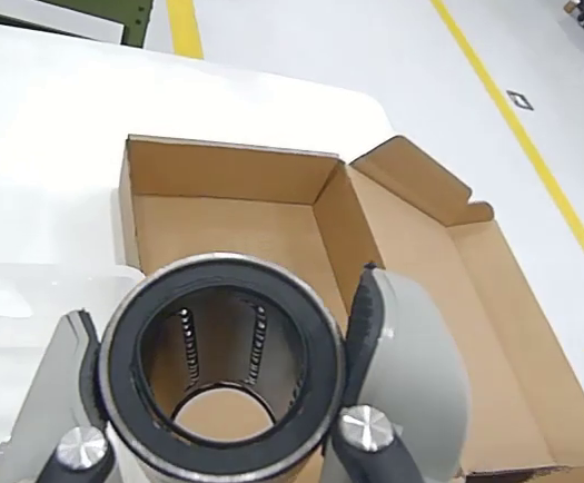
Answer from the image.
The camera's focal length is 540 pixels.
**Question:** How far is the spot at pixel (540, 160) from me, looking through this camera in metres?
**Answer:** 2.16

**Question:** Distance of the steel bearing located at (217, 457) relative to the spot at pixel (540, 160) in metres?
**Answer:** 2.31

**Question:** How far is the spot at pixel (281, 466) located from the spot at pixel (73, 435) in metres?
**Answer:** 0.04

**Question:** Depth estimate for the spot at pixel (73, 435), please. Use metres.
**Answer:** 0.08

